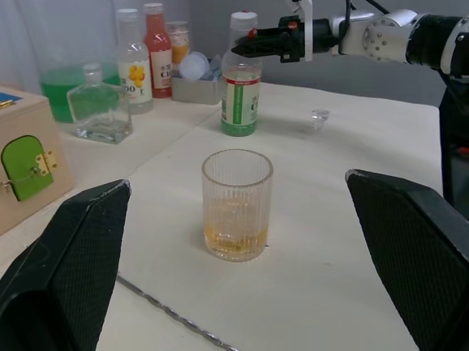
Suppose we store range-from-camera for the juice bottle located at 240,71 and the liquid. Which gets the maximum of the two ranges, the juice bottle located at 240,71 or the liquid? Answer: the juice bottle
In image coordinates where y increases downward, which object has the bigger y value: the liquid or the pink-red bottle located at 157,42? Answer: the liquid
To swap the places of the liquid and the pink-red bottle located at 157,42, which way in the image must the pink-red bottle located at 157,42 move, left or right? Answer: right
If you cut the photo vertically between the liquid and the pink-red bottle located at 157,42, would the pink-red bottle located at 157,42 be on the left-hand piece? Answer: yes
Reading the image from its top edge downward, does the juice bottle located at 240,71 come before the liquid? Answer: yes
If a depth image from this camera shows near things brighter, would the liquid appear darker than the juice bottle located at 240,71? Answer: no
